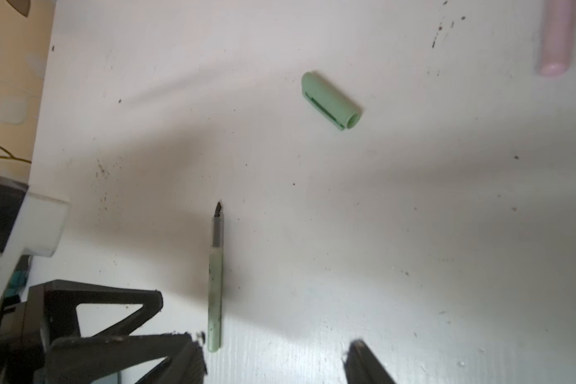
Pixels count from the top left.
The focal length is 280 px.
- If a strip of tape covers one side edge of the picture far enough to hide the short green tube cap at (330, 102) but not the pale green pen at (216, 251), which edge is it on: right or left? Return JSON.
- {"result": "right"}
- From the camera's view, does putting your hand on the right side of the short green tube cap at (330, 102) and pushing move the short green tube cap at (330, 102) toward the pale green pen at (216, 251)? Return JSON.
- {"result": "yes"}
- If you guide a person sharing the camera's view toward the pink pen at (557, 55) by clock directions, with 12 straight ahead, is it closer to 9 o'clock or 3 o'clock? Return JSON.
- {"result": "3 o'clock"}
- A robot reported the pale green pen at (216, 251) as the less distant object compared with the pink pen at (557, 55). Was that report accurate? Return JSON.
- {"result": "no"}
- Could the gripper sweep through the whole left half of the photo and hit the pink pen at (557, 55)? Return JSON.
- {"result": "no"}
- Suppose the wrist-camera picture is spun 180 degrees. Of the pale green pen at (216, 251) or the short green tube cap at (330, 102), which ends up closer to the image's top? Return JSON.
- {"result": "the pale green pen"}
